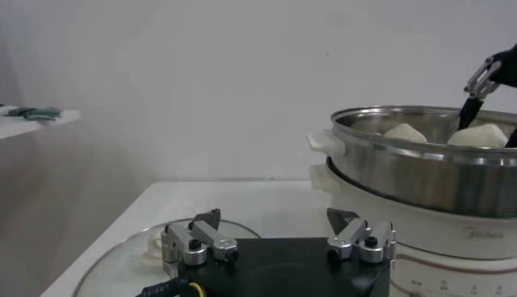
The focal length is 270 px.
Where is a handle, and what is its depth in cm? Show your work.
Location: (325, 144)
Edges: (311, 147), (341, 140)
Apparent size = √((341 − 311)² + (147 − 140)²) = 31 px
Real size ≈ 4.1 cm
Depth = focal length × real size ÷ apparent size = 270 × 4.1 ÷ 31 = 35.7 cm
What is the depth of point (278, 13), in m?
0.61
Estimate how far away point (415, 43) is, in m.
0.62
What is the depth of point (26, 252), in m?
0.82
